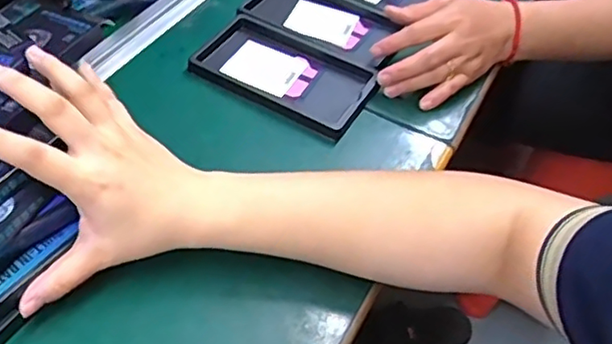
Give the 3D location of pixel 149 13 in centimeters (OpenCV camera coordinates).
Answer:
(-16.7, -17.0, 63.8)

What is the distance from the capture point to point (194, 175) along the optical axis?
0.410 metres

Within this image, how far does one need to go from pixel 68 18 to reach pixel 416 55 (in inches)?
12.18

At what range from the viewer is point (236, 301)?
0.410 meters

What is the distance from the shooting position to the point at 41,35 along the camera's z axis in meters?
0.503

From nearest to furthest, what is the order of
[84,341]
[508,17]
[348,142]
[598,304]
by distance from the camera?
1. [598,304]
2. [84,341]
3. [348,142]
4. [508,17]

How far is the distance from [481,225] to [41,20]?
1.301 feet

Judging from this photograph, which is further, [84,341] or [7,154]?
[84,341]

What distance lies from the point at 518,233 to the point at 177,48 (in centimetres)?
35.9

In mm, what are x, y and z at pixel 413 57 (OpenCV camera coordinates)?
(94, -101, 550)

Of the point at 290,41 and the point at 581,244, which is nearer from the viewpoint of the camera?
the point at 581,244

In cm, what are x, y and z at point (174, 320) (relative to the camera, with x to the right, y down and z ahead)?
(-8.4, 9.4, 39.2)

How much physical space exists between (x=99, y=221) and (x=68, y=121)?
2.61 inches

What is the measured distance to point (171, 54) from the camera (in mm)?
586

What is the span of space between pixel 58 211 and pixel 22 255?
1.38 inches

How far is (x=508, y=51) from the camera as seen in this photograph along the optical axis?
0.601m

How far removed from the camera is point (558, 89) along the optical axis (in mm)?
826

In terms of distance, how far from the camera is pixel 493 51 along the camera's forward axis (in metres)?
0.590

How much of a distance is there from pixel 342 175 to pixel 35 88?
21.0cm

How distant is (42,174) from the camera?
35.6 cm

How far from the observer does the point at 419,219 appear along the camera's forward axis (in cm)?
40.3

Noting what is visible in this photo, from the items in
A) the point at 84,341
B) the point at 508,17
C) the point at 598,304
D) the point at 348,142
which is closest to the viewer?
the point at 598,304
